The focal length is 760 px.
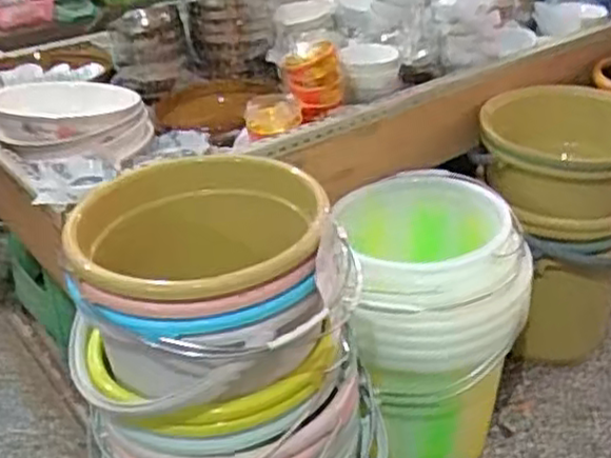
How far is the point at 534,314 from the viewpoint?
1.545 meters

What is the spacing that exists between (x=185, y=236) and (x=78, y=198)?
0.506ft

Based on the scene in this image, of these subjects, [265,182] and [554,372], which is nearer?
[265,182]

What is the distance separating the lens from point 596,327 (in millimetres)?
1576

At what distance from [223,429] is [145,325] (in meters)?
0.164

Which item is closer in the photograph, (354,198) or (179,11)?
(354,198)

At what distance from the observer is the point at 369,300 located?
43.93 inches

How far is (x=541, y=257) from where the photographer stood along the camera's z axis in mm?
1465

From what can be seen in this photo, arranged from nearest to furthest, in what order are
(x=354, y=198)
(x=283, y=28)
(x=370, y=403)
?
(x=370, y=403)
(x=354, y=198)
(x=283, y=28)

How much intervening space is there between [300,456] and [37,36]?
1.781 meters

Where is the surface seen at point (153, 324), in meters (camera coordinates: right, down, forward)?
(-0.157, 0.099, 0.802)

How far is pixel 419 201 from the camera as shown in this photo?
1.363 metres

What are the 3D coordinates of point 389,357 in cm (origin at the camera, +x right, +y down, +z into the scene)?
(13.0, 19.8, 116.3)

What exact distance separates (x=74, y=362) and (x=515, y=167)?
88.1 cm

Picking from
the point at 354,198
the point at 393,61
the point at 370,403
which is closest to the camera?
the point at 370,403

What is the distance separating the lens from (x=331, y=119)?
1.374 meters

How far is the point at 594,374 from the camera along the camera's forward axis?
1586 mm

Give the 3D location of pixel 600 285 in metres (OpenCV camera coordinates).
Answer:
(0.613, 0.118, 1.529)

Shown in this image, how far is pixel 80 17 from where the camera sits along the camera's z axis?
2.340m

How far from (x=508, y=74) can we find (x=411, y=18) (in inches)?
9.72

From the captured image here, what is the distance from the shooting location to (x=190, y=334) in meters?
0.809

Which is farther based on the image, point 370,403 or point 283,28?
point 283,28

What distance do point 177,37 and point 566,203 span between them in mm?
898
